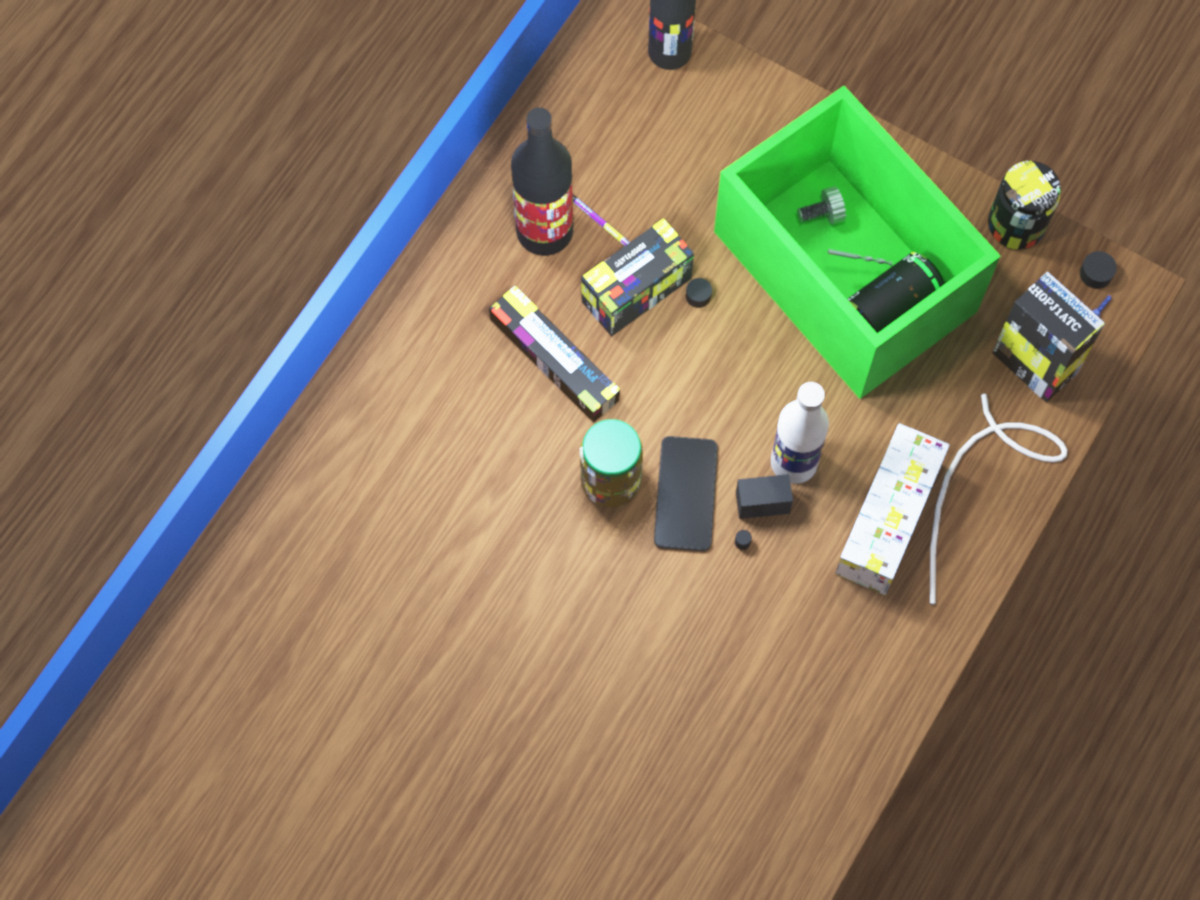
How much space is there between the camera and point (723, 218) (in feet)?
9.126

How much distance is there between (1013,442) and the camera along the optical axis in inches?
107.72

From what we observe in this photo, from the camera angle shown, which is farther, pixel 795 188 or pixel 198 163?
pixel 198 163

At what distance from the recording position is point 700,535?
2.691 m

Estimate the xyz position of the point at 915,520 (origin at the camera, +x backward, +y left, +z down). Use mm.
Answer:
(-2632, -386, 86)

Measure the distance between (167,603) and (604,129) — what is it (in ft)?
2.808

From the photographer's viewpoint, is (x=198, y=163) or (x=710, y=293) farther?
(x=198, y=163)

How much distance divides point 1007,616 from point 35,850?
155.4 centimetres

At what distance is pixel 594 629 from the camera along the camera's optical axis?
8.719 ft

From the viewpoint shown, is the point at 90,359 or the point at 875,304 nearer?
the point at 875,304

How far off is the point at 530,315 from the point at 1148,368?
1242 millimetres

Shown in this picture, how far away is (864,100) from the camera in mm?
3686

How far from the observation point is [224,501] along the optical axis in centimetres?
271.4

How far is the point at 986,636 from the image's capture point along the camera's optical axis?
3.359m

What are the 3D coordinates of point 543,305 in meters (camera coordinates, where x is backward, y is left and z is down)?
(-2.808, 0.074, -0.188)

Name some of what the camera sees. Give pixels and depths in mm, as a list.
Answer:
- bolt [825,207]: 2820 mm

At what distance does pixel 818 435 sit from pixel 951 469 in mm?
231

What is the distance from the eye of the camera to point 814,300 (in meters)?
2.683
